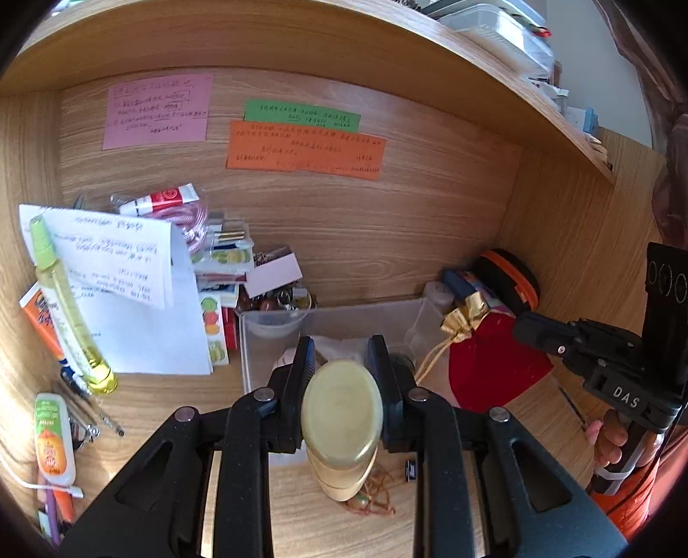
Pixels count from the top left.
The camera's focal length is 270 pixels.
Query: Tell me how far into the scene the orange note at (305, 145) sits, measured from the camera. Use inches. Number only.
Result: 12.0
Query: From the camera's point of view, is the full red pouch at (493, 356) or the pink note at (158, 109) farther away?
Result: pink note
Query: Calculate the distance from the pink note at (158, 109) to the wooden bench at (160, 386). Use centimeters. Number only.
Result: 32.9
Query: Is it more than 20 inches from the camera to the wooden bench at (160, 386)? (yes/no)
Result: no
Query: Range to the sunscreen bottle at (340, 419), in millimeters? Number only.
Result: 74
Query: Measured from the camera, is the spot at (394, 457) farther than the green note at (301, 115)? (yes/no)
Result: no
